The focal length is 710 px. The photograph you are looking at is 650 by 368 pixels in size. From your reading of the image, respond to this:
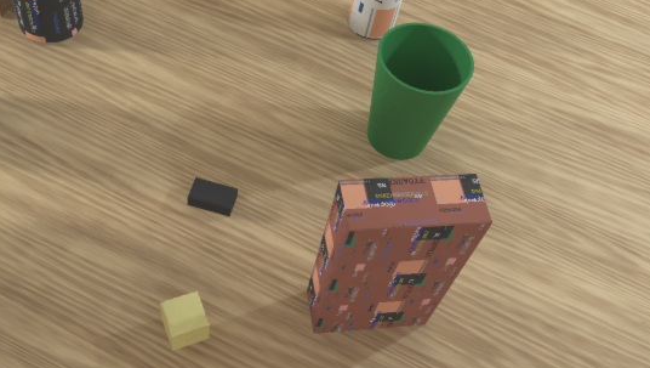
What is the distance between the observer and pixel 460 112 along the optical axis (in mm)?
769

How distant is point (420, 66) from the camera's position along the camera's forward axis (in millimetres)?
703

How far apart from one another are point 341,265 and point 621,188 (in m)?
0.38

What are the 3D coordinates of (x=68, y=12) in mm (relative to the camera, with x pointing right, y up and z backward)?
(-260, 173, -715)

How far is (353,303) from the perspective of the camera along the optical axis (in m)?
0.56

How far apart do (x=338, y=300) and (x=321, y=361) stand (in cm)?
6.8

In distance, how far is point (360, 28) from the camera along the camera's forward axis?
79.7 centimetres

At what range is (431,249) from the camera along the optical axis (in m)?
0.50

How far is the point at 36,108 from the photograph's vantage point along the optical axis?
688 mm

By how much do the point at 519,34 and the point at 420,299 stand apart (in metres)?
0.42

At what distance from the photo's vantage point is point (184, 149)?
0.69 meters

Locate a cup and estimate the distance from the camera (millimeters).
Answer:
(422, 68), 704 millimeters

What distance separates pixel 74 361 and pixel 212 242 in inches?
6.04

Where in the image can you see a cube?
[184, 320]

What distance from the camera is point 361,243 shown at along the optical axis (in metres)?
0.48

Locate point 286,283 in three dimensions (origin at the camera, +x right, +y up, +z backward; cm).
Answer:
(-3.3, -8.7, -62.2)
